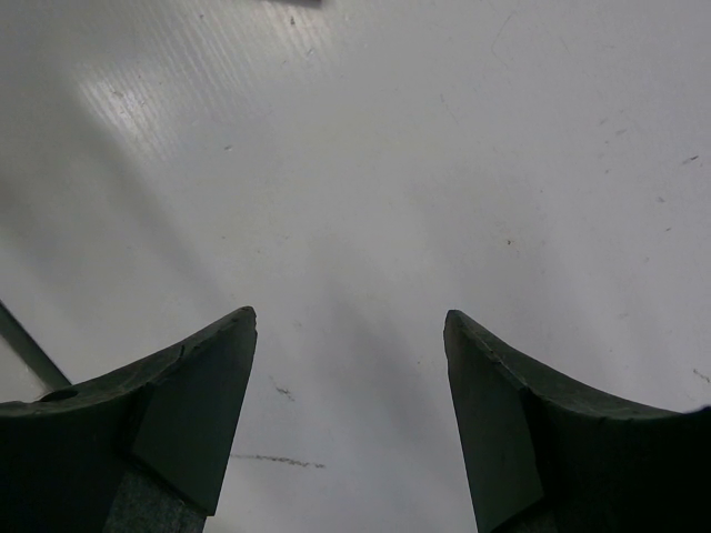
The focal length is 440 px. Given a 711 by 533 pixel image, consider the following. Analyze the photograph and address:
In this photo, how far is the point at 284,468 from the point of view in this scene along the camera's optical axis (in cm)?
26.3

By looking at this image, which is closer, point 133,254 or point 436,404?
point 133,254

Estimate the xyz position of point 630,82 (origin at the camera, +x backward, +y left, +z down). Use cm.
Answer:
(-24.1, -14.8, -10.1)

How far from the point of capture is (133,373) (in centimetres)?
8.9

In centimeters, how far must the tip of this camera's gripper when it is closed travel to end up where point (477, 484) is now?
6.5

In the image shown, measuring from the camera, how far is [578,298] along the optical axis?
0.879 ft

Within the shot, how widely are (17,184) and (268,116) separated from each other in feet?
0.404

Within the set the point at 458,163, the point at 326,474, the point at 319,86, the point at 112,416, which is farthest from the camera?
the point at 326,474

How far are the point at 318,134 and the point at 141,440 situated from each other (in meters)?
0.176

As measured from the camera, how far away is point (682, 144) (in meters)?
0.255

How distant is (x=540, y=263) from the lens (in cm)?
25.8

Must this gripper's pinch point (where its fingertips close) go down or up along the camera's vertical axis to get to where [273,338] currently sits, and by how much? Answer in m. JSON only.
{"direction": "down", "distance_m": 0.023}

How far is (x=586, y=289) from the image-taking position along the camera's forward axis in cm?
26.7

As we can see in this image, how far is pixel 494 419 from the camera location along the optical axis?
89mm

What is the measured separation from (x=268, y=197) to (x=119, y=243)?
7.8cm

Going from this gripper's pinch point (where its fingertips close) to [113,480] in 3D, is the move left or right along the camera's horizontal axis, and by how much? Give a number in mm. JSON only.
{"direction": "left", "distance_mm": 34}

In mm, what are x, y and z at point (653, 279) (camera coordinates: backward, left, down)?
(-273, -182, 10)

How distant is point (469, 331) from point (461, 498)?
0.729 ft

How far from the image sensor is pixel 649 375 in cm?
29.0

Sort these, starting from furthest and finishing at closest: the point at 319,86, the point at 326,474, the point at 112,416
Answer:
the point at 326,474 → the point at 319,86 → the point at 112,416

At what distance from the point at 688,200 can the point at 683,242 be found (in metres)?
0.026

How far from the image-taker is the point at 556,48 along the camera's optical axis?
23.0cm

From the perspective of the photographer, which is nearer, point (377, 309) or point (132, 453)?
point (132, 453)

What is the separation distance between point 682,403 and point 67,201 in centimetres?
39.8

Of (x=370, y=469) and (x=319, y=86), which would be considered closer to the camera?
(x=319, y=86)

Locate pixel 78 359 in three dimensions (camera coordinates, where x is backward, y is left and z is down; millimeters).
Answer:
(-229, 151, 50)

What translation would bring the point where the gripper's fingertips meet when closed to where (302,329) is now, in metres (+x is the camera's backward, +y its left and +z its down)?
(-0.095, 0.029, 0.018)
